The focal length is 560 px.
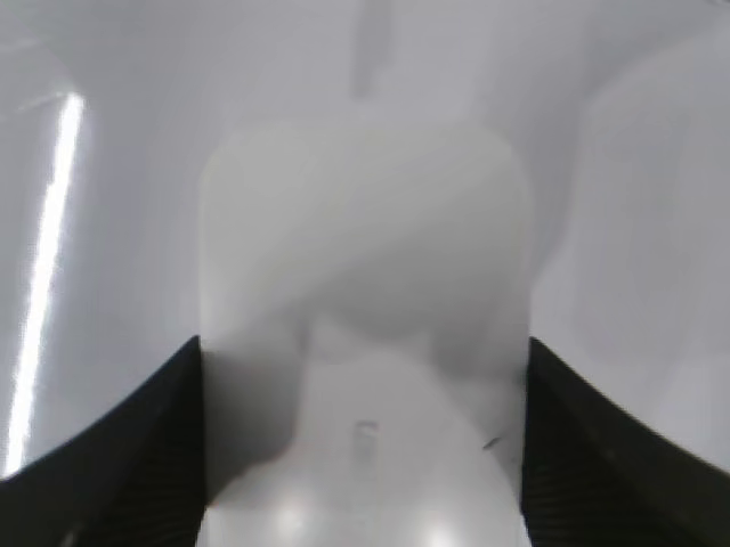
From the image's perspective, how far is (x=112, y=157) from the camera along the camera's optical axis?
0.695 ft

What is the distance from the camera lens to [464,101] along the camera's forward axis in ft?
0.642

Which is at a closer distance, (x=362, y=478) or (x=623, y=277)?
(x=362, y=478)

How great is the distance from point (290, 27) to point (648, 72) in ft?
0.400

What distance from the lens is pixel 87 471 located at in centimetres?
7.1

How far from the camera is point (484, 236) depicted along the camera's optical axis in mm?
102

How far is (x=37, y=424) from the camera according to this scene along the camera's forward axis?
0.807 ft

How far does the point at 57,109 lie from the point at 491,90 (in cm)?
15.8

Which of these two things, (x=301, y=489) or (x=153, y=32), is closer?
(x=301, y=489)

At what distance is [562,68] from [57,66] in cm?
17.9

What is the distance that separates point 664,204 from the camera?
19.8 cm

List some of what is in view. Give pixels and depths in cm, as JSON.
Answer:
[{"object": "eraser", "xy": [365, 343], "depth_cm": 10.3}]

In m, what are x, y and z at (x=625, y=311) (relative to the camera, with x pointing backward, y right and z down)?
(-0.209, 0.096, 0.022)

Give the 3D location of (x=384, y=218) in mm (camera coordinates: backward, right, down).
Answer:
(-101, 3, -6)

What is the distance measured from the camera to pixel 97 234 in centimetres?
22.0

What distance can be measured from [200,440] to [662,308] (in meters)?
0.174

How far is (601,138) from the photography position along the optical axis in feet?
0.638

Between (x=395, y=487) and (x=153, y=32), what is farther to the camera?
(x=153, y=32)
